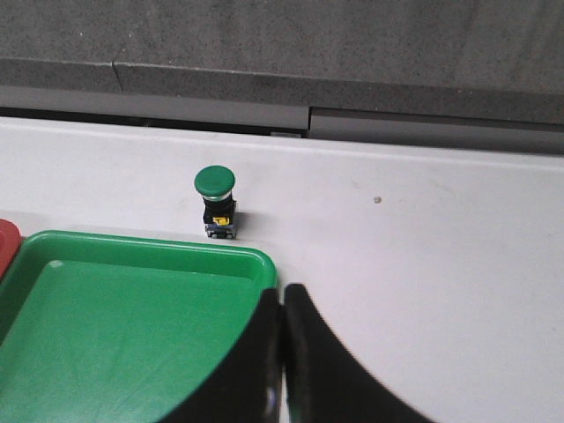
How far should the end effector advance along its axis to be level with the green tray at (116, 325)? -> 0.230 metres.
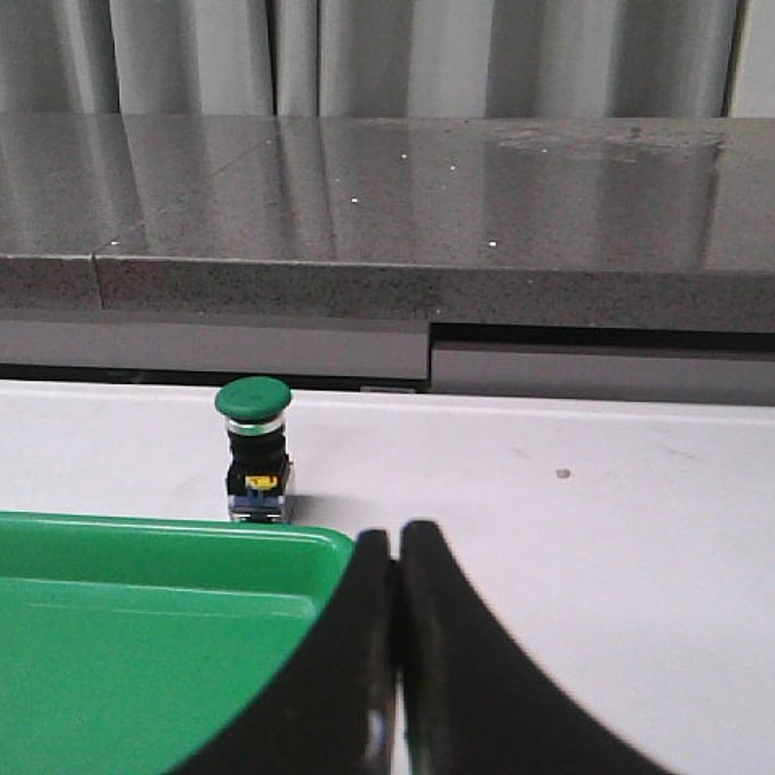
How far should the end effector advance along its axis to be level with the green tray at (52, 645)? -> 0.187 metres.
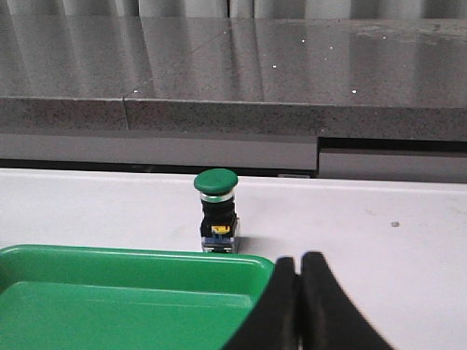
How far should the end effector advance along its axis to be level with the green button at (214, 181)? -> 0.266 metres.
